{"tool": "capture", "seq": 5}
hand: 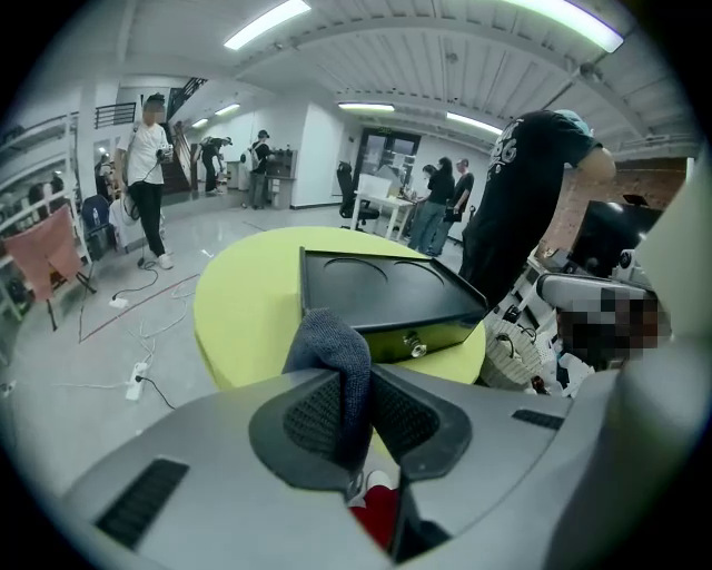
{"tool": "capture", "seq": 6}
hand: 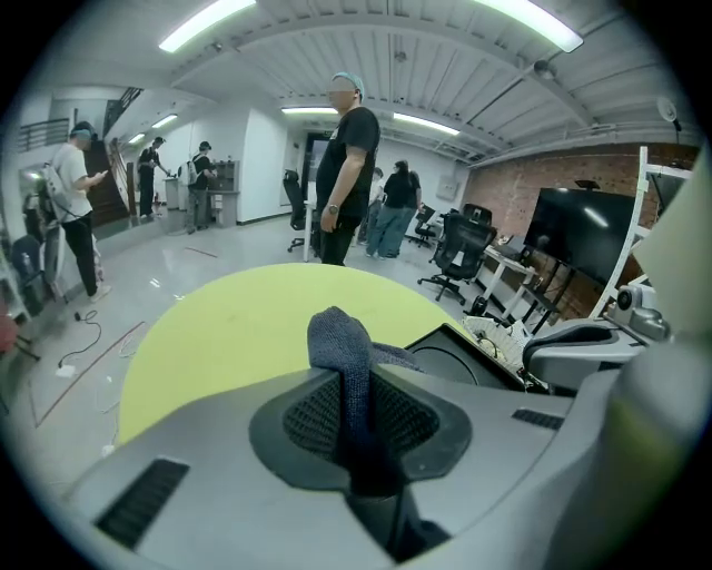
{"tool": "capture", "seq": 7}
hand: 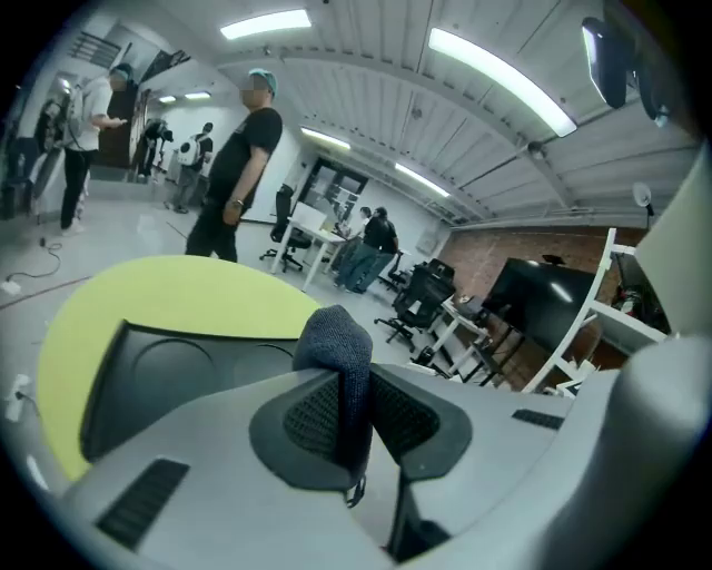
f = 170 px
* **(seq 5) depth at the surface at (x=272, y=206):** 358 cm.
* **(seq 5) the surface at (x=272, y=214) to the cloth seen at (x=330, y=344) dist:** 372 cm.
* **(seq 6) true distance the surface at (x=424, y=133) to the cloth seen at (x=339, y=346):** 497 cm.
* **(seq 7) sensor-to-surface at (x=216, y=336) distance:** 17 cm.
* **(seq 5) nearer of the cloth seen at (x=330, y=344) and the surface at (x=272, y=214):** The cloth seen at (x=330, y=344).
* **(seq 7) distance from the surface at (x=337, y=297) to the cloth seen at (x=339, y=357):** 245 cm.
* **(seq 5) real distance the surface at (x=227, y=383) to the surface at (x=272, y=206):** 431 cm.
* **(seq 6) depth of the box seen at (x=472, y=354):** 18 cm.
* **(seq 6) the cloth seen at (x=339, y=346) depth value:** 9 cm.
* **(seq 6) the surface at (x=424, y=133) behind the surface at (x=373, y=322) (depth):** 274 cm.
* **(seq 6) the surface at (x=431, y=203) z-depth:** 447 cm.
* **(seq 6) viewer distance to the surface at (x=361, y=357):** 9 cm.
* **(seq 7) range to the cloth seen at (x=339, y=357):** 9 cm.
